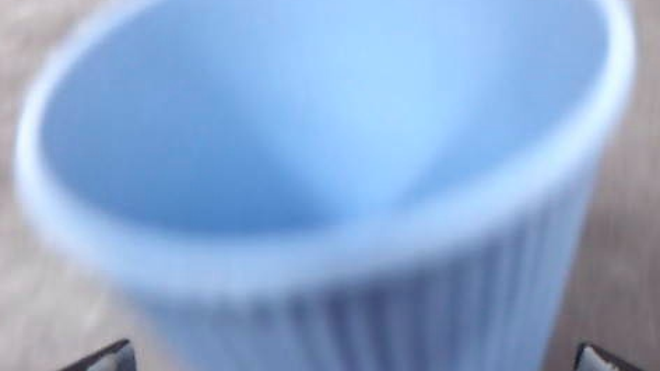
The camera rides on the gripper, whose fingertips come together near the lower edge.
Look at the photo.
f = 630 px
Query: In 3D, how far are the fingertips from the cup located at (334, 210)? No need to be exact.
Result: 3 centimeters.
